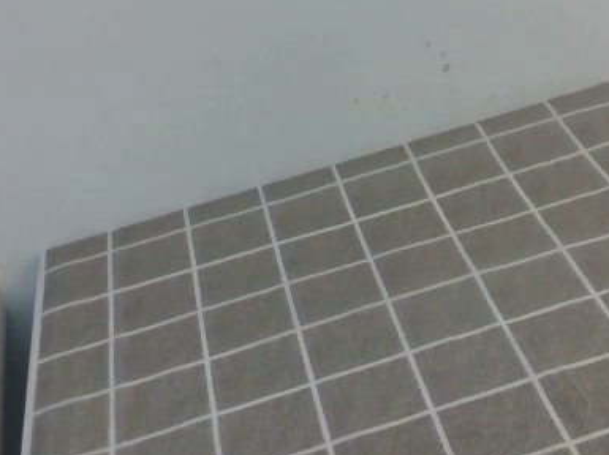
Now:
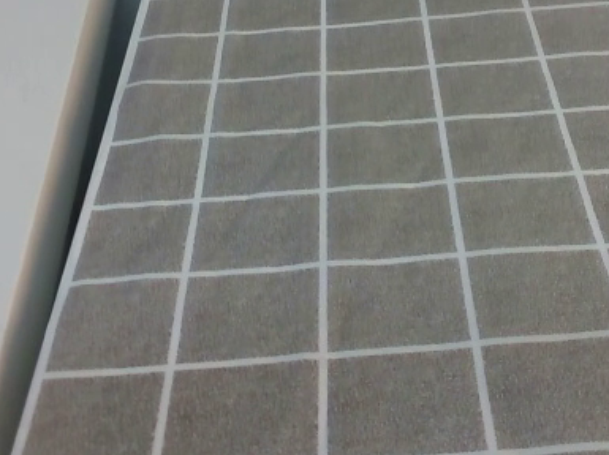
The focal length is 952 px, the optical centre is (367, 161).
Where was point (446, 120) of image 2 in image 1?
[335, 442]
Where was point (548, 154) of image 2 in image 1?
out of view
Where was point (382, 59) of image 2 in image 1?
[265, 384]
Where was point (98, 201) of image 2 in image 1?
out of view
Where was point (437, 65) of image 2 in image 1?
[317, 380]
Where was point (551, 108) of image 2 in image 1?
[425, 407]
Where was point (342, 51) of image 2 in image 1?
[228, 383]
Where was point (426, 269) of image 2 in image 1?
out of view
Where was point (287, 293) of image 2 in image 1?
out of view
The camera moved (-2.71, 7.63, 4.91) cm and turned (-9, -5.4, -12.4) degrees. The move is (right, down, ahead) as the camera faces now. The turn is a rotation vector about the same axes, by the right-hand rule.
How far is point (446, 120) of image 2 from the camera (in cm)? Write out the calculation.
Match in image 1: (335, 442)
Lens distortion: small
With the camera's turn undone = (335, 442) rotated by (9, 5.4, 12.4) degrees = (382, 283)
Shift in y = 283 - 120 = 163 px
Pixels from centre = 283 - 161 = 122 px
Depth = (focal length * move down - pixels from centre * move ahead) / shift = (952 * 7.63 - 122 * 4.91) / 163 = (7263.76 - 599.02) / 163 = 6664.74 / 163 = 40.9 cm
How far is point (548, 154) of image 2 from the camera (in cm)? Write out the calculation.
Match in image 1: out of view, so can't triangulate
Depth ~ 39.0 cm
